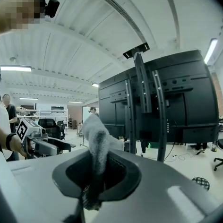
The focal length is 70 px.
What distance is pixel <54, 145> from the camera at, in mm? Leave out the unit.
143
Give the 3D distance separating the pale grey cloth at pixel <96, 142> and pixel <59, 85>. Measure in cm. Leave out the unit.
411.1
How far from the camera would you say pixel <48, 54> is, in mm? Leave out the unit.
1144
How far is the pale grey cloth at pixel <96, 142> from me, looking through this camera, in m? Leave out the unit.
0.080
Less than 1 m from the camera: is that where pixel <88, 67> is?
No.
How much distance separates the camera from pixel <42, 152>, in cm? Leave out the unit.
12.2
